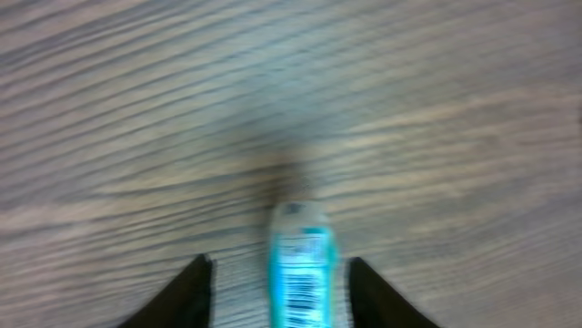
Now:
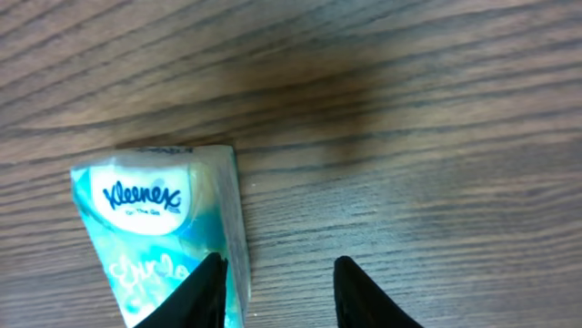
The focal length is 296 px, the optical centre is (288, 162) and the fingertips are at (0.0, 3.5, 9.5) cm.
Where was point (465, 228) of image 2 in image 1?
[416, 258]
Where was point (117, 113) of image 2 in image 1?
[174, 181]
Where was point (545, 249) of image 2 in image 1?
[466, 270]
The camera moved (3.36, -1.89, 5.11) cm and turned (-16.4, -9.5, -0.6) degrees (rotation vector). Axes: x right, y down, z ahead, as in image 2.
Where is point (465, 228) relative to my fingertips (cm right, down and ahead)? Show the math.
Same point in image 1: (416, 258)
Lens distortion: small
Corrected for the turn = (416, 258) rotated by (16.4, 9.5, 0.6) degrees = (470, 176)
Parallax in y = 176 − 228 = -52 px
Pixels from centre = 176 − 162 = 14 px
Depth = (focal length × move down − pixels from centre × move ahead) ÷ parallax = (296 × (-1.89) − 14 × 5.11) ÷ (-52) = (-559.44 − 71.54) ÷ (-52) = -630.98 ÷ (-52) = 12.1 cm
Right of the camera = (x − centre x) × depth ÷ focal length = (465 − 288) × 12.1 ÷ 296 = 7.2 cm
Down from the camera = (y − centre y) × depth ÷ focal length = (228 − 162) × 12.1 ÷ 296 = 2.7 cm
Offset = (right, down, depth) − fingertips = (7.2, 2.7, 12.1) − (0.0, 3.5, 9.5) = (7.2, -0.8, 2.6) cm
Would closing now pinch that exact spot? no
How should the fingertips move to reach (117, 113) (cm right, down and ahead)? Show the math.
Same point in image 1: (174, 181)
Lens distortion: small
Corrected for the turn = (174, 181) rotated by (16.4, 9.5, 0.6) degrees = (226, 95)
Parallax in x = 226 − 117 = 109 px
Pixels from centre = 226 − 288 = -62 px
Depth = (focal length × move right − pixels from centre × move ahead) ÷ parallax = (296 × 3.36 − (-62) × 5.11) ÷ 109 = (994.56 − (-316.82)) ÷ 109 = 1311.38 ÷ 109 = 12.0 cm
Right of the camera = (x − centre x) × depth ÷ focal length = (117 − 288) × 12.0 ÷ 296 = -6.9 cm
Down from the camera = (y − centre y) × depth ÷ focal length = (113 − 162) × 12.0 ÷ 296 = -2.0 cm
Offset = (right, down, depth) − fingertips = (-6.9, -2.0, 12.0) − (0.0, 3.5, 9.5) = (-6.9, -5.5, 2.5) cm
Would closing now pinch that exact spot? no
